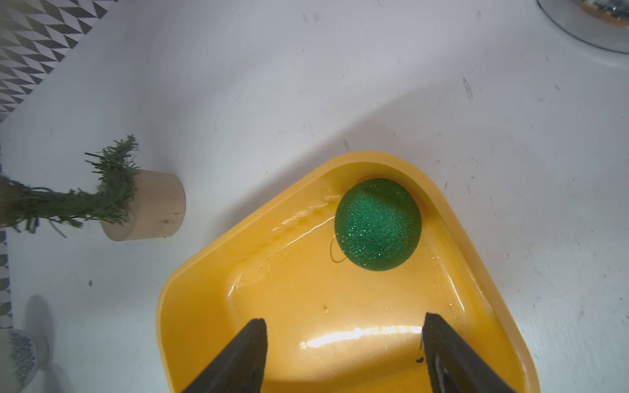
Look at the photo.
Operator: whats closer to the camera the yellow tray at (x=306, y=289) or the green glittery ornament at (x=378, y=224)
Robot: The green glittery ornament
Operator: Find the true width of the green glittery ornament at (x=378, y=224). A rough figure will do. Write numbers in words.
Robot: Fifty-four millimetres
